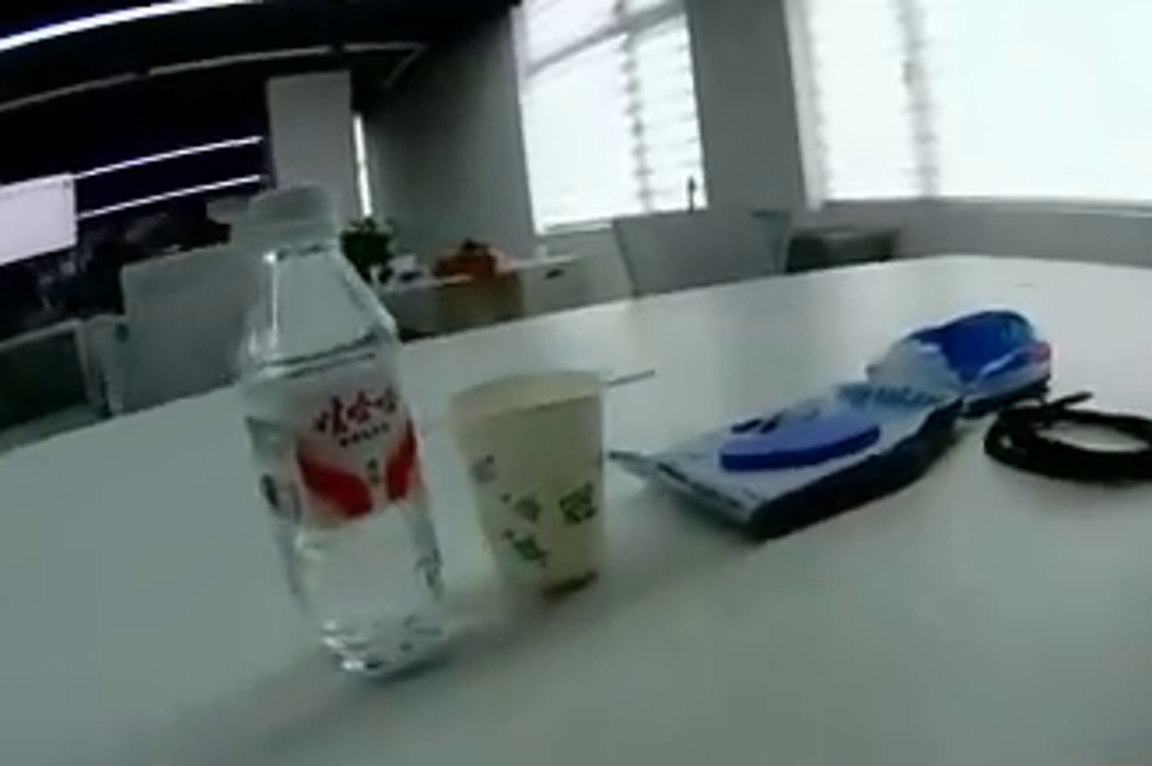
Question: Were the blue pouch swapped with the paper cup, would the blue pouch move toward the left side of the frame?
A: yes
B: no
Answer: A

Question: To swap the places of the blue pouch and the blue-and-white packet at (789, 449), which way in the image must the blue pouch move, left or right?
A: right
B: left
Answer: B

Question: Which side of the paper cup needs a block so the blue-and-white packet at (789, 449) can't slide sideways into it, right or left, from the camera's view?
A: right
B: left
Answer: A

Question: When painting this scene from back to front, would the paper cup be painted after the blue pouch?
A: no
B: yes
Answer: B

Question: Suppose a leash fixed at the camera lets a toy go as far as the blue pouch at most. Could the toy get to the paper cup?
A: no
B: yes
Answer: B

